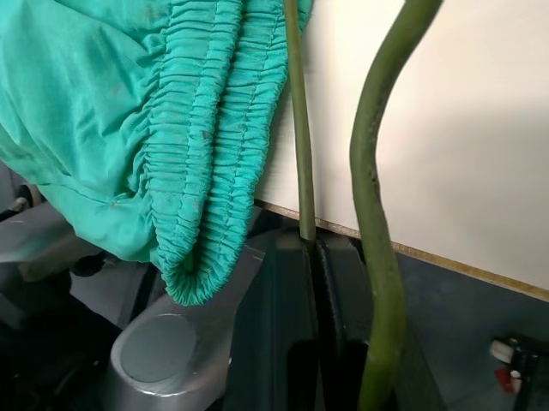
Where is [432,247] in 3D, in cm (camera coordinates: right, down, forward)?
(4.2, 1.1, 8.6)

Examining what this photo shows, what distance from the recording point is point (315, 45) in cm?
9.3

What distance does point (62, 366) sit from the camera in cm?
25.7

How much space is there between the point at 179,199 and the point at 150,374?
183 millimetres

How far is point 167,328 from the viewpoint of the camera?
0.262 m

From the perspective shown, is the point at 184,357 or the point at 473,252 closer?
the point at 473,252

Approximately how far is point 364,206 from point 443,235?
0.134ft

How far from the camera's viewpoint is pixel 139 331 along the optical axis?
10.23 inches

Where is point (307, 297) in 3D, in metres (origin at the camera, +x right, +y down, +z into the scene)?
(0.007, 0.017, 0.064)

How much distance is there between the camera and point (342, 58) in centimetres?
9.1

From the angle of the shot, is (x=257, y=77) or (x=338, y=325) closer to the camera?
(x=338, y=325)

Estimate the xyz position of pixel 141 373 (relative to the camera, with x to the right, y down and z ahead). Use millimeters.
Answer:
(-91, 119, 235)

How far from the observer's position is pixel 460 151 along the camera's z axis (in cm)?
8.2

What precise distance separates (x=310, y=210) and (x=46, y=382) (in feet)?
0.884

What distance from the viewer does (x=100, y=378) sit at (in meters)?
0.263

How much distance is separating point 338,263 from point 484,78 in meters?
0.056

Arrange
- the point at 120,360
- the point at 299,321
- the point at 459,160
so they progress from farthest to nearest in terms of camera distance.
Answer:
the point at 120,360
the point at 459,160
the point at 299,321

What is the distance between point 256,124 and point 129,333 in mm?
228

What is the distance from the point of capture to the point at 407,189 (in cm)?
8.8

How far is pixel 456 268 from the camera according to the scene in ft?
0.277

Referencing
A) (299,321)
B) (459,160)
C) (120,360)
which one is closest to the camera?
(299,321)

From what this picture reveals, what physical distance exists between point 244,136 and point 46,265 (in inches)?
13.60

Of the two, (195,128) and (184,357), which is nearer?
(195,128)
